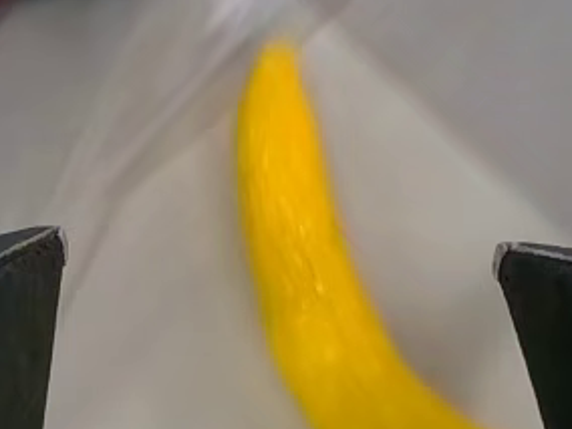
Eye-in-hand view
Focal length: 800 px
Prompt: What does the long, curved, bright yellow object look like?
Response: A banana

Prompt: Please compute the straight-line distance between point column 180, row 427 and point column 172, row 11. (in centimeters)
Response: 10.7 centimeters

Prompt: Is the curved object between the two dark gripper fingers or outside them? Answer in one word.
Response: Between

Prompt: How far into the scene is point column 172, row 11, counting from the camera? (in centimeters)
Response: 21.1 centimeters

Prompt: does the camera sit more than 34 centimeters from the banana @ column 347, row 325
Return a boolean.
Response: false

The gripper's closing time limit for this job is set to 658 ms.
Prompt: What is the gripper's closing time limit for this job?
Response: 658 ms

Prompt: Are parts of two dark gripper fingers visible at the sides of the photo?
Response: Yes, a dark finger shows at each side.

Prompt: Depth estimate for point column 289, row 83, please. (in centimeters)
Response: 21.7 centimeters

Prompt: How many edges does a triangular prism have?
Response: Nine edges

